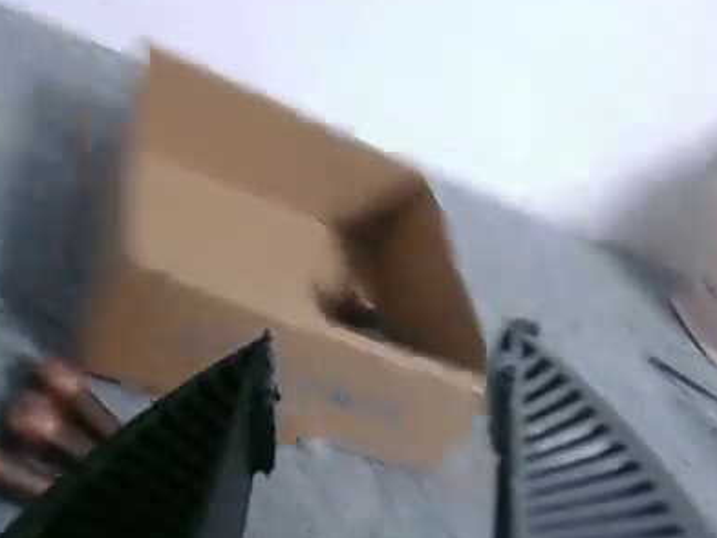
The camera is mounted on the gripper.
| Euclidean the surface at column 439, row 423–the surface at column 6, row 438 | 15 cm. |
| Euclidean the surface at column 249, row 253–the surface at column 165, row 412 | 26 cm. |
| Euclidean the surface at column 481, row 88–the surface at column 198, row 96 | 22 cm. |
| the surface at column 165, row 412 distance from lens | 11 cm. |
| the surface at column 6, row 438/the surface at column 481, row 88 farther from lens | The surface at column 481, row 88. |
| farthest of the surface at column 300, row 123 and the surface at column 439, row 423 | The surface at column 300, row 123. |
